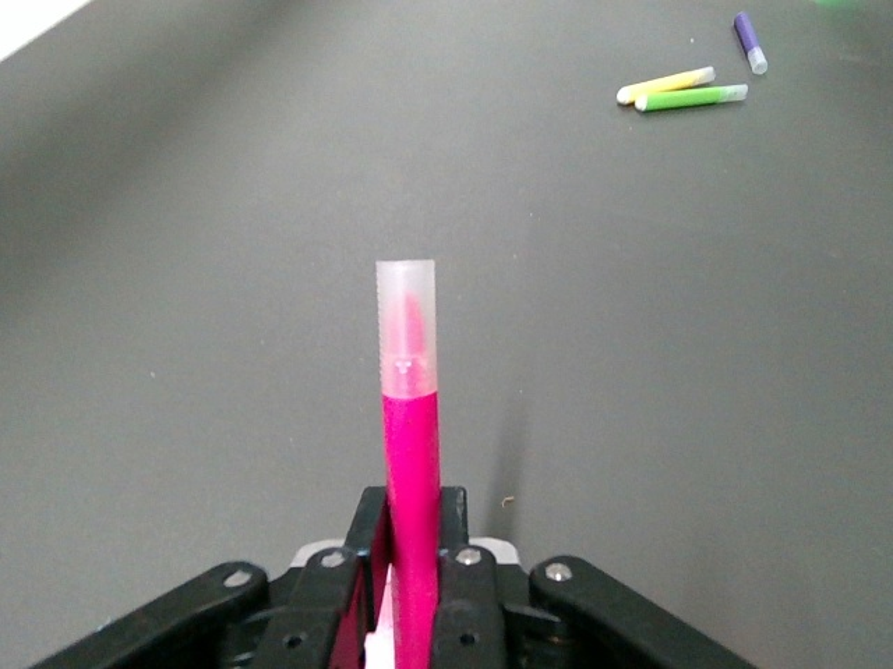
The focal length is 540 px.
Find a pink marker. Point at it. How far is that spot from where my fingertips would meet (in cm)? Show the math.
Where the fingertips would meet: pixel (416, 544), depth ≈ 16.4 cm
Pink marker: pixel (408, 462), depth ≈ 14.4 cm
Forward = object depth − fingertip depth = 14.4 − 16.4 = -2.0 cm
Right of the fingertips ≈ -0.1 cm
Down from the fingertips ≈ -3.0 cm
Straight-line distance = √(forward² + right² + down²) = √((-2.0)² + (-0.1)² + (-3.0)²) = 3.6 cm
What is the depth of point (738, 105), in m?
0.57
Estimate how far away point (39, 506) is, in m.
0.28
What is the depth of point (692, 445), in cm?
32.7
